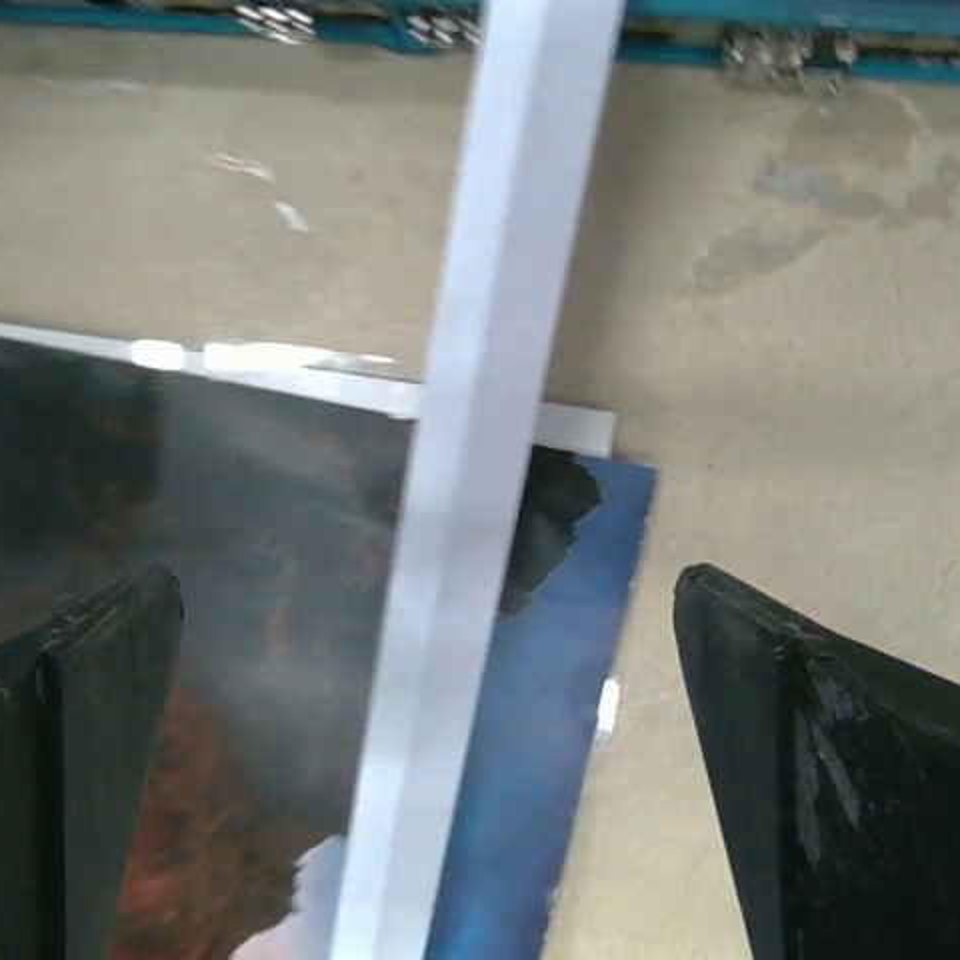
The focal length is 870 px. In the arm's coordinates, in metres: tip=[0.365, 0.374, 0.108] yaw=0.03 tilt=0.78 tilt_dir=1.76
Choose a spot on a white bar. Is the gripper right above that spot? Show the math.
White bar: at (547, 55)
Going straight down, the gripper lands at: (456, 543)
Offset right in the picture: about 0.018 m
Offset up in the picture: about 0.095 m
Picture right, in the arm's axes = (cos(yaw), sin(yaw)) = (cos(0.03), sin(0.03)) = (1.000, 0.030)
Picture up, in the arm's axes = (-sin(yaw), cos(yaw)) = (-0.030, 1.000)
Move = offset right * picture right + offset up * picture up = 0.018 * (1.000, 0.030) + 0.095 * (-0.030, 1.000) = (0.015, 0.096) m
Target = tip + move = (0.365, 0.374) + (0.015, 0.096) = (0.380, 0.470) m
Distance to move = sqrt(0.015^2 + 0.096^2) = 0.097 m
Lined up (within 0.02 m)? 0.097 >= 0.02, so no
